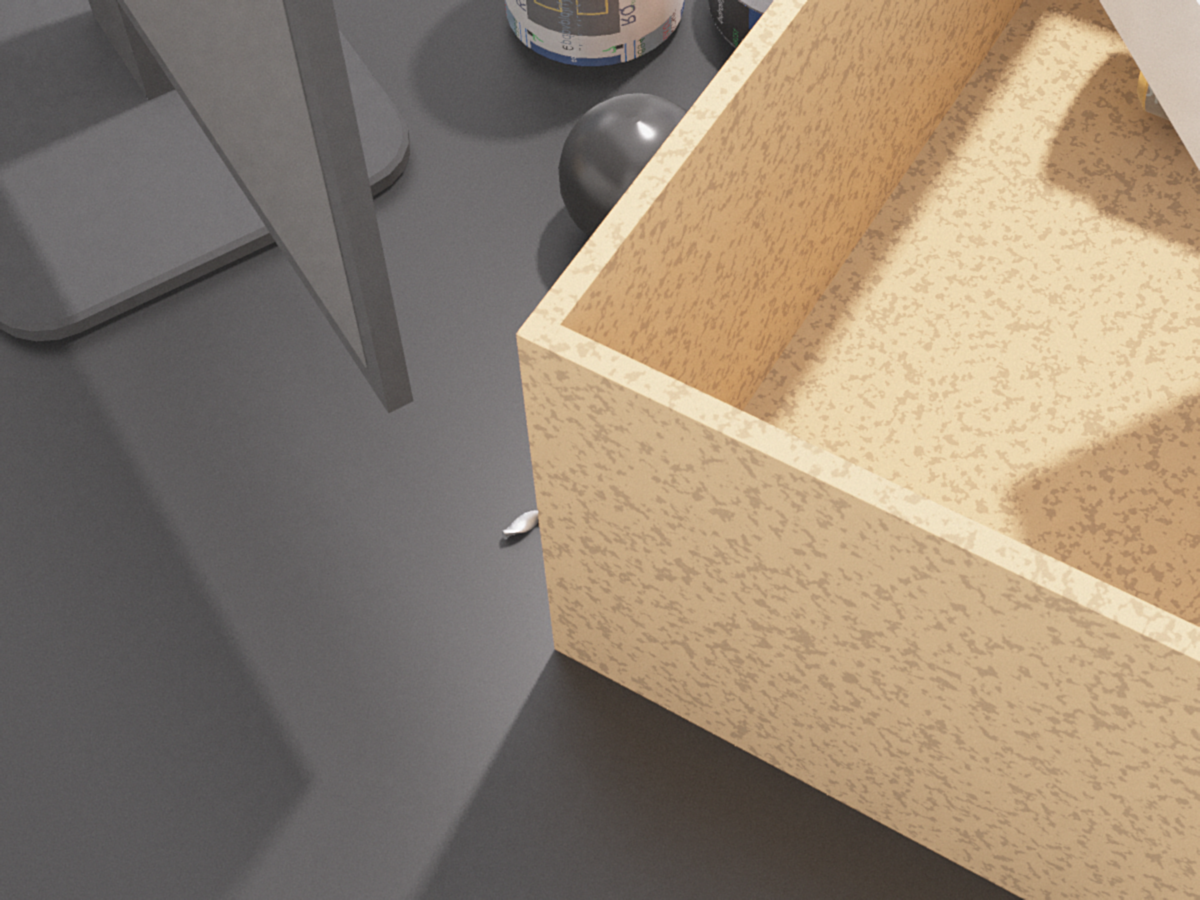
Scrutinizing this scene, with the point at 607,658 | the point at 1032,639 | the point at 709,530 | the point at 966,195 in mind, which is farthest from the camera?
the point at 966,195

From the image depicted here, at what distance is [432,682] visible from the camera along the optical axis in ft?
2.12

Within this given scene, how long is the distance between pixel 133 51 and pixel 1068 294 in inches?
13.95

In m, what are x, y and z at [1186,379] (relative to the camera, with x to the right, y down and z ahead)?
(0.202, -0.024, 0.697)

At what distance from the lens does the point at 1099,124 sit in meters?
0.76

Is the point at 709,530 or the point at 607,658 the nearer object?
the point at 709,530

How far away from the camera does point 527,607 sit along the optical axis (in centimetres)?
66.1

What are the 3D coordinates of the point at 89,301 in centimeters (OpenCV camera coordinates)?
(-18.3, -5.3, 72.5)

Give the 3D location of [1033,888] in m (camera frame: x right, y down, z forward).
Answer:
(0.126, 0.128, 0.592)

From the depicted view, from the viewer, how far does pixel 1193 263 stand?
2.375 feet

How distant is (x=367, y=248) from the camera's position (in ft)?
1.69

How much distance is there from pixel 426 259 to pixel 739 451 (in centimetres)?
27.6

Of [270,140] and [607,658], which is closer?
[270,140]

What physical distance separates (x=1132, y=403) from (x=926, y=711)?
196mm

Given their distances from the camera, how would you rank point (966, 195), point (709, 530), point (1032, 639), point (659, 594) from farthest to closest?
point (966, 195), point (659, 594), point (709, 530), point (1032, 639)

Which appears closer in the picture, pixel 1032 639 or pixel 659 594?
pixel 1032 639

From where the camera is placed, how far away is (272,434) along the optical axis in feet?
2.31

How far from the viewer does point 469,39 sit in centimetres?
80.3

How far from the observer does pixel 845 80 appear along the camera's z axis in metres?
0.64

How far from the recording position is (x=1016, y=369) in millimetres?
702

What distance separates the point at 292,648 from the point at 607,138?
204 mm

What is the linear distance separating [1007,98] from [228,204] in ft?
0.97

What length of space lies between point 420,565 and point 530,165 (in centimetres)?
17.6
